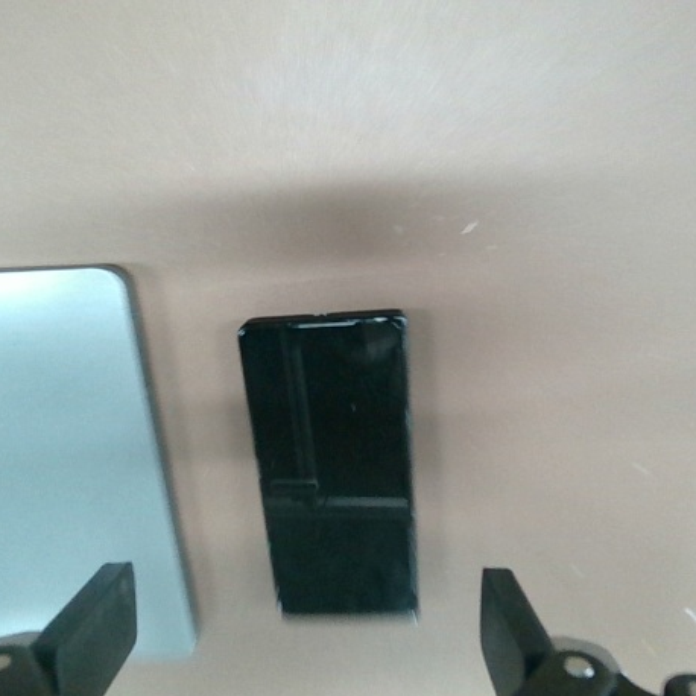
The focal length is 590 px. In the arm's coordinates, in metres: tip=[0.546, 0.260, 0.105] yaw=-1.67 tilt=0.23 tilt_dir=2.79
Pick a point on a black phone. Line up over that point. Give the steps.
Black phone: at (329, 464)
Spot straight below the gripper: (338, 429)
Error right in the image ~ -0.005 m
Error up in the image ~ -0.018 m
Image right, in the arm's axes = (cos(yaw), sin(yaw)) = (cos(-1.67), sin(-1.67)) = (-0.099, -0.995)
Image up, in the arm's axes = (-sin(yaw), cos(yaw)) = (0.995, -0.099)
Move = error right * image right + error up * image up = -0.005 * (-0.099, -0.995) + (-0.018) * (0.995, -0.099) = (-0.017, 0.007) m
New position = tip + move = (0.546, 0.260) + (-0.017, 0.007) = (0.529, 0.267) m
Length of the move = sqrt((-0.017)**2 + 0.007**2) = 0.018 m
Lined up already (within 0.02 m)? 0.018 < 0.02, so yes
